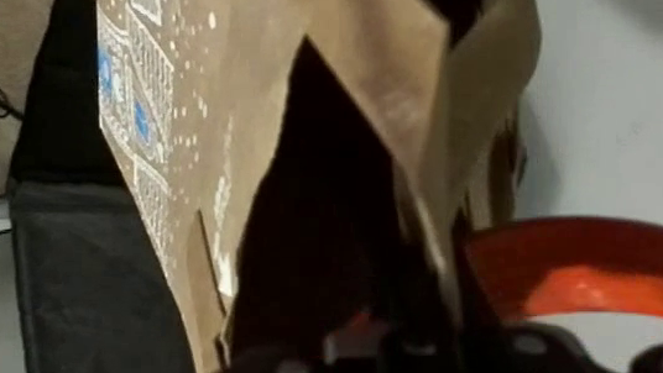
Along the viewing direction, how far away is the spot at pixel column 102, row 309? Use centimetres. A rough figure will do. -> Somewhere near 125 cm.
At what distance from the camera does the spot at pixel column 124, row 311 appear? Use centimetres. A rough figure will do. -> 126 cm from the camera.
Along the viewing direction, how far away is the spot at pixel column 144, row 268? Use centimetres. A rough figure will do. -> Approximately 121 cm.
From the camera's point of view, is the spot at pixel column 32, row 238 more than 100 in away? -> Nope.
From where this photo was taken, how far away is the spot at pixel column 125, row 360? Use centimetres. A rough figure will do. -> It's 131 cm away.
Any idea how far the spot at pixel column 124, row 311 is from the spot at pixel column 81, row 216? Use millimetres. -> Around 197 mm.
